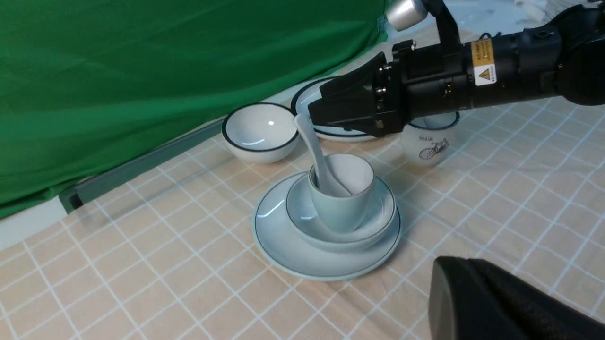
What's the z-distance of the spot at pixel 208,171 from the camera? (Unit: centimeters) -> 62.5 cm
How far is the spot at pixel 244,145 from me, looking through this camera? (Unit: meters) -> 0.620 m
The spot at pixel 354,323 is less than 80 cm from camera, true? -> yes
